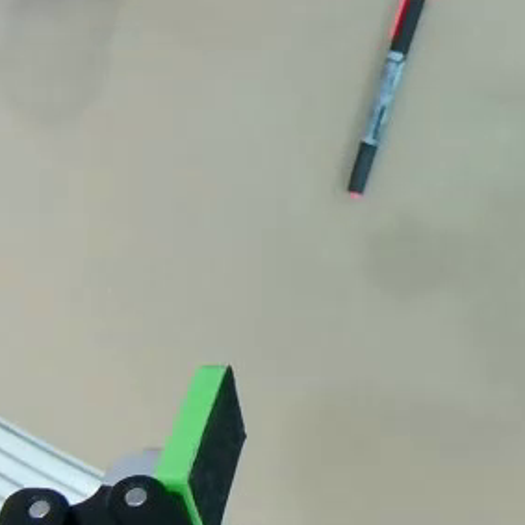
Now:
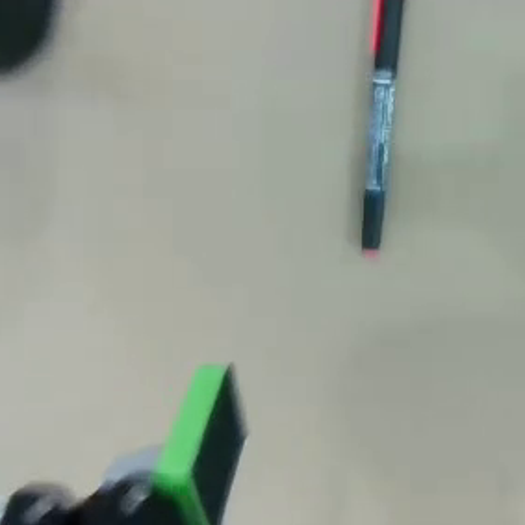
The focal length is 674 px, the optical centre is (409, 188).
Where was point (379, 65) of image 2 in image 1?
[393, 48]
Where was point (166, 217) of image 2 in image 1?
[188, 132]
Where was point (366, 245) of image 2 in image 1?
[351, 188]
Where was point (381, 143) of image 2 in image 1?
[383, 106]
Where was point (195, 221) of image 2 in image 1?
[213, 140]
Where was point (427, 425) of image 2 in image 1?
[364, 365]
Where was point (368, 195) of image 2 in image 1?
[363, 146]
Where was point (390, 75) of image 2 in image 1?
[401, 56]
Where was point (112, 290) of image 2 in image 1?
[121, 186]
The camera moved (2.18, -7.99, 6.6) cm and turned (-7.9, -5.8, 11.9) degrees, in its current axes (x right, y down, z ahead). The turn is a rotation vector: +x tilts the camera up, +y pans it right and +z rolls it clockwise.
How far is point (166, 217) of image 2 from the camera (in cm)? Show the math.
Match in image 1: (188, 132)
Lens distortion: too large to triangulate
Depth by eye ≈ 33.4 cm
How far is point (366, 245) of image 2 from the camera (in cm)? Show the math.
Match in image 1: (351, 188)
Lens distortion: small
Corrected for the turn = (351, 188) rotated by (7.9, 5.8, -11.9) degrees = (410, 100)
Parallax in y = 100 - 245 = -145 px
Pixels from centre = 100 - 188 = -88 px
Depth = (focal length * move down - pixels from centre * move ahead) / parallax = (674 * (-7.99) - (-88) * 6.6) / (-145) = (-5385.26 - (-580.8)) / (-145) = -4804.46 / (-145) = 33.1 cm
